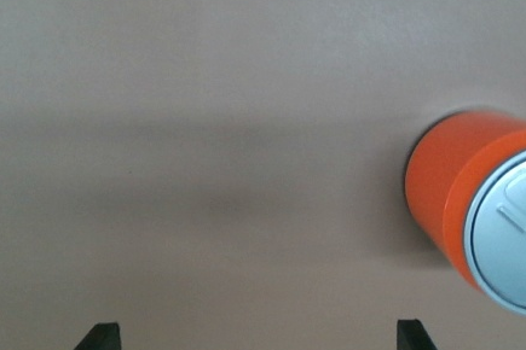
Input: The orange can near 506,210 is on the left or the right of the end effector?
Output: right
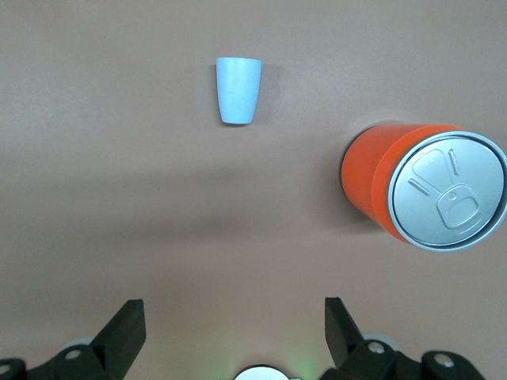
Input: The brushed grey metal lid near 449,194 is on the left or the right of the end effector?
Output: right
